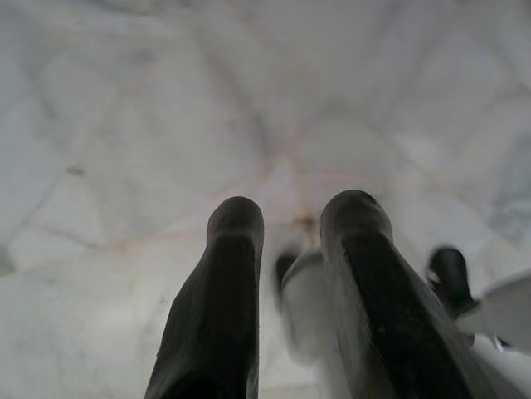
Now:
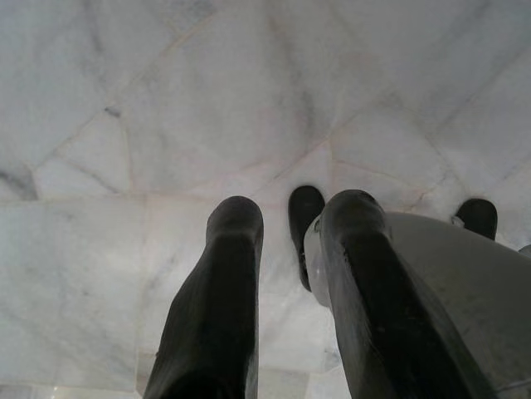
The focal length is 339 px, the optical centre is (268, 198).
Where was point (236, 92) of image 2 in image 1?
[191, 128]
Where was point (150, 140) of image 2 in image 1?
[117, 189]
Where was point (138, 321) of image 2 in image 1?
[140, 371]
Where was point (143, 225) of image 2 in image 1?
[126, 273]
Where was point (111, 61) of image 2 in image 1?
[66, 123]
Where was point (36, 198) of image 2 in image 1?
[12, 270]
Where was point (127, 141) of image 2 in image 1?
[95, 195]
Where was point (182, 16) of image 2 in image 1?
[126, 68]
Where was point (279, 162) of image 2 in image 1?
[245, 184]
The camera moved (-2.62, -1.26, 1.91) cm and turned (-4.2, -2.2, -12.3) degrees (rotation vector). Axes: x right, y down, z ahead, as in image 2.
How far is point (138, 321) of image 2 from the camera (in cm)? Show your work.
Same point in image 1: (140, 371)
Lens distortion: small
Corrected for the turn = (140, 371) rotated by (4.2, 2.2, 12.3) degrees = (129, 311)
Shift in y = 311 − 321 = -10 px
Pixels from centre = 311 − 198 = 113 px
Depth = (focal length × move down − pixels from centre × move ahead) / shift = (339 × (-1.26) − 113 × 1.91) / (-10) = (-427.14 − 215.83) / (-10) = -642.97 / (-10) = 64.3 cm
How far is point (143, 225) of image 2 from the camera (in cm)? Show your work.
Same point in image 1: (126, 273)
Lens distortion: small
Corrected for the turn = (126, 273) rotated by (4.2, 2.2, 12.3) degrees = (133, 217)
Shift in x = 133 − 143 = -10 px
Pixels from centre = 133 − 268 = -135 px
Depth = (focal length × move right − pixels from centre × move ahead) / shift = (339 × (-2.62) − (-135) × 1.91) / (-10) = (-888.18 − (-257.85)) / (-10) = -630.33 / (-10) = 63.0 cm
